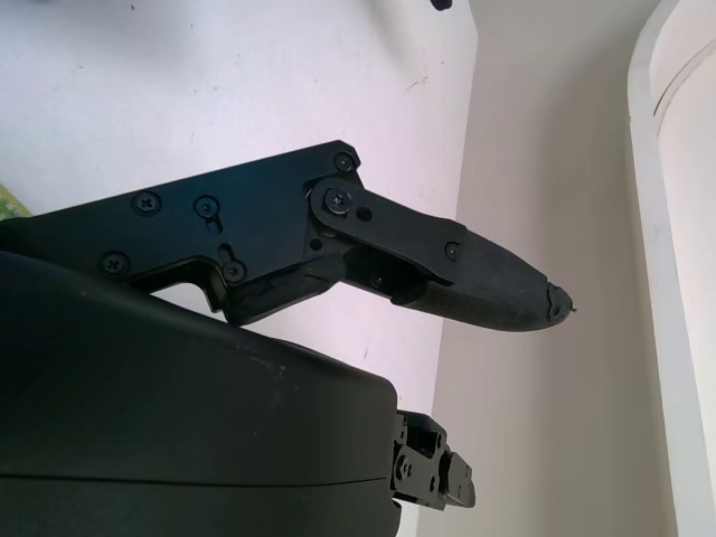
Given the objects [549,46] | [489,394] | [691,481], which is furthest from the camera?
[549,46]

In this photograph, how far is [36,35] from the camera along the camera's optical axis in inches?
7.52

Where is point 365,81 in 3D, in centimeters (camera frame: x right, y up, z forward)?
(-0.2, 18.5, 43.0)

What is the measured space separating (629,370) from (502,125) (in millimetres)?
432

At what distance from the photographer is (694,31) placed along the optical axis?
2.570 feet

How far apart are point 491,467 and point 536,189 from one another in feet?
1.28

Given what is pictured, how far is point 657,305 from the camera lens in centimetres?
45.6

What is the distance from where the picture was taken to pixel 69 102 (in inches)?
7.96

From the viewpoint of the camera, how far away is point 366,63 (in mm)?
433

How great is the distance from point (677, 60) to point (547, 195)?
42.4 centimetres

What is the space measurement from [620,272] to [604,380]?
0.458 ft

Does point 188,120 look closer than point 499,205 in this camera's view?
Yes

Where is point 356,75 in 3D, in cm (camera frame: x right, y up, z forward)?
(-1.0, 18.4, 41.5)

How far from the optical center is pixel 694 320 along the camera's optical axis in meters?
0.61

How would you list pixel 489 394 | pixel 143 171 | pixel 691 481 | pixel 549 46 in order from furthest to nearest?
pixel 549 46, pixel 489 394, pixel 691 481, pixel 143 171

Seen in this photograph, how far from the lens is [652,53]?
25.66 inches

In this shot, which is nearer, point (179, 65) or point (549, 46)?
point (179, 65)

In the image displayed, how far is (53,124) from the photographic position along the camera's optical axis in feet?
0.65

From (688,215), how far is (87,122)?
78.9cm

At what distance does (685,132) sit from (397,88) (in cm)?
56.1

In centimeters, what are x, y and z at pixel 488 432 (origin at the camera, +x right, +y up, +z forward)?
(14.9, -20.0, 53.8)

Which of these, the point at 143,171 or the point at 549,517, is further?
the point at 549,517

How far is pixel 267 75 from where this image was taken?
313 mm
